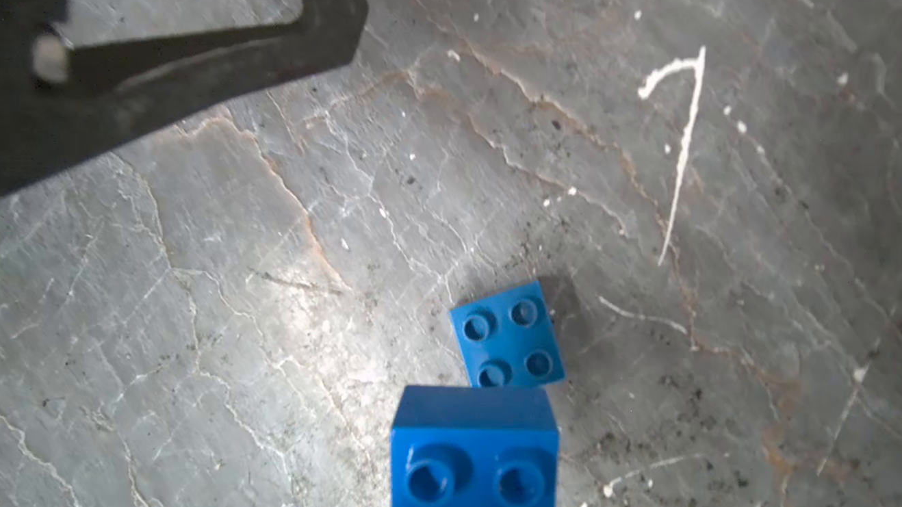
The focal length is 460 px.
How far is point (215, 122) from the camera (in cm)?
17.6
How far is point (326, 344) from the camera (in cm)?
17.7
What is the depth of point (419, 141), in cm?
16.8
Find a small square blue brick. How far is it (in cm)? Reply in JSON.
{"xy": [508, 334], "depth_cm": 15.0}
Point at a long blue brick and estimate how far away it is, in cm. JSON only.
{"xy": [473, 474], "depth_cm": 8.9}
